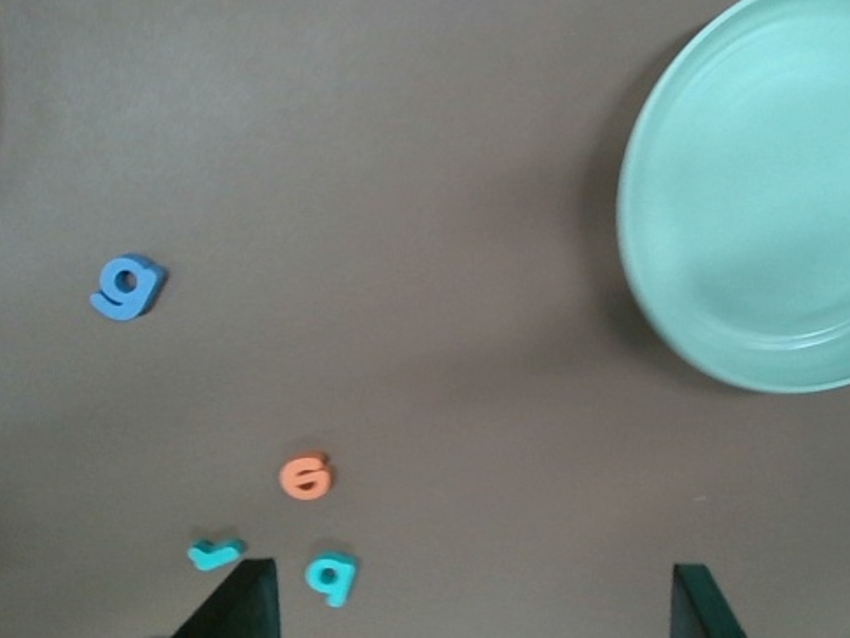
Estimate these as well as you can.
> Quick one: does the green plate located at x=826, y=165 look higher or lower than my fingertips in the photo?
In the photo, the green plate located at x=826, y=165 appears higher than the fingertips.
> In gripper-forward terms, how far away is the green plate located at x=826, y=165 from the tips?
Something like 7.4 in.
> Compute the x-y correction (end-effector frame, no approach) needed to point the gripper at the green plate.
Just 6.4 in to the right and 4.8 in up.
